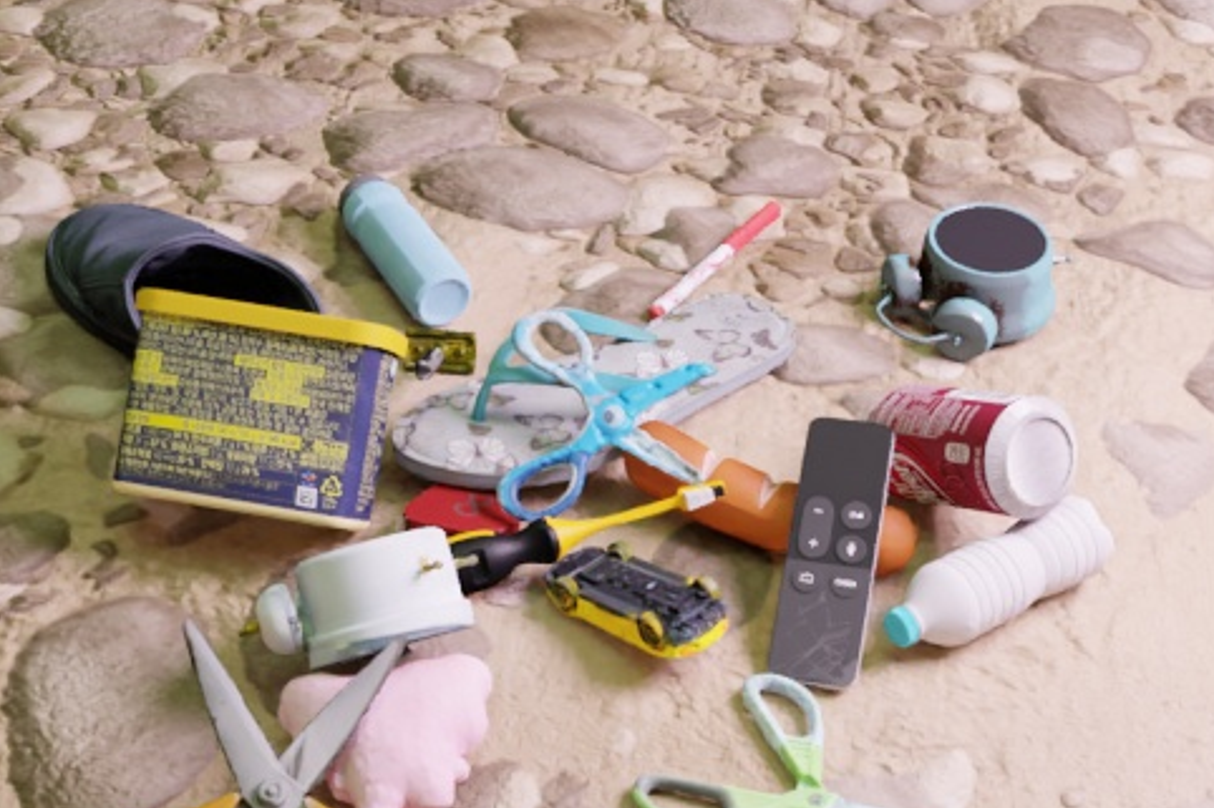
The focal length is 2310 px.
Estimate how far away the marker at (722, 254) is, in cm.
141.6
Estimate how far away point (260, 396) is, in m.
1.160
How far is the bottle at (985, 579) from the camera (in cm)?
118.3
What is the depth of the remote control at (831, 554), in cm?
117.4
